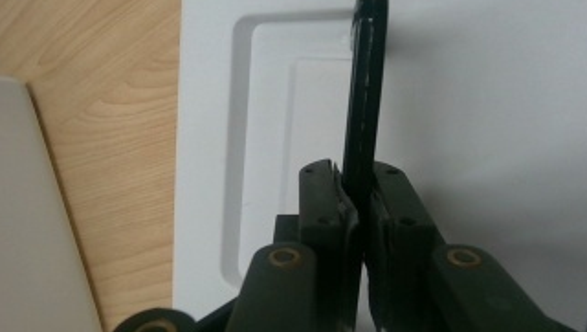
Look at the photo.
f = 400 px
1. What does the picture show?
A close view of a black gripper pinching a slim dark rod-like object over a white panel with a recessed area, with wood-grain surface at the left.
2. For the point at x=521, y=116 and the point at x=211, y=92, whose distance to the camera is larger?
The point at x=211, y=92.
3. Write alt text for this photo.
A dark robotic gripper holds a long, thin black object above a white surface on a wooden table.
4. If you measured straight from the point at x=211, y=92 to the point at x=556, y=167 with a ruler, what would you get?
12.7 cm.
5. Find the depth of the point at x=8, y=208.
27.0 cm.
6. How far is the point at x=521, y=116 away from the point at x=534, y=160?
1.3 cm.
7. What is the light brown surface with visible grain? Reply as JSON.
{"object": "wooden tabletop"}
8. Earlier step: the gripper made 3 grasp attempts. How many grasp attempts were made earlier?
The gripper made 3 grasp attempts earlier.
